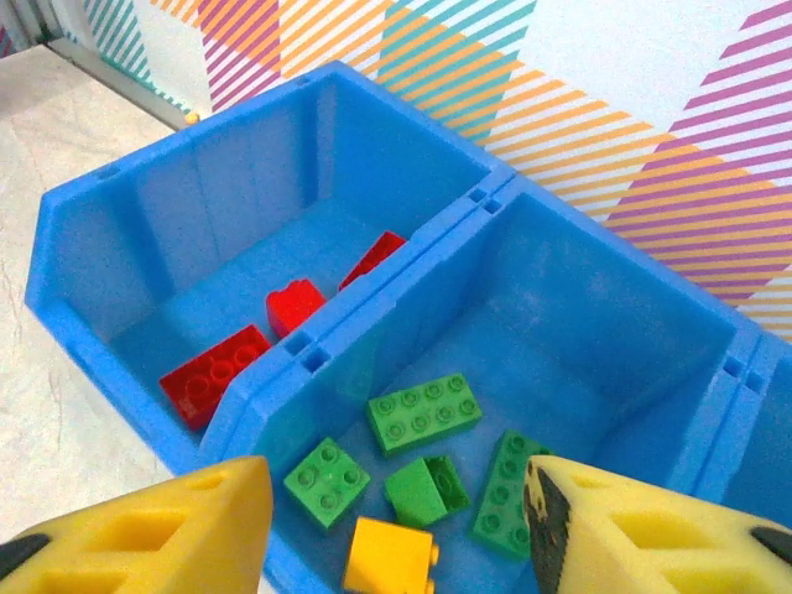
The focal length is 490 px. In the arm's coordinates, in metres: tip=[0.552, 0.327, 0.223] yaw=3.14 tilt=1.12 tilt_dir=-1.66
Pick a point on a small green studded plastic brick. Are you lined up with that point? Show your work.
Small green studded plastic brick: at (328, 482)
Spot straight below the gripper: below the picture
Offset right in the picture: about -0.008 m
Offset up in the picture: about 0.047 m
Picture right, in the arm's axes = (cos(yaw), sin(yaw)) = (cos(3.14), sin(3.14)) = (-1.000, 0.002)
Picture up, in the arm's axes = (-sin(yaw), cos(yaw)) = (-0.002, -1.000)
Move = offset right * picture right + offset up * picture up = -0.008 * (-1.000, 0.002) + 0.047 * (-0.002, -1.000) = (0.008, -0.047) m
Target = tip + move = (0.552, 0.327) + (0.008, -0.047) = (0.560, 0.280) m
Length of the move = sqrt(0.008^2 + (-0.047)^2) = 0.048 m
Lined up (within 0.02 m)? 0.048 >= 0.02, so no
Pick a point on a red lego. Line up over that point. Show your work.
Red lego: at (193, 386)
Spot straight below the gripper: below the picture
Offset right in the picture: about -0.088 m
Offset up in the picture: about 0.102 m
Picture right, in the arm's axes = (cos(yaw), sin(yaw)) = (cos(3.14), sin(3.14)) = (-1.000, 0.002)
Picture up, in the arm's axes = (-sin(yaw), cos(yaw)) = (-0.002, -1.000)
Move = offset right * picture right + offset up * picture up = -0.088 * (-1.000, 0.002) + 0.102 * (-0.002, -1.000) = (0.088, -0.102) m
Target = tip + move = (0.552, 0.327) + (0.088, -0.102) = (0.640, 0.225) m
Length of the move = sqrt(0.088^2 + (-0.102)^2) = 0.135 m
Lined up before the move (within 0.02 m)? 0.135 >= 0.02, so no
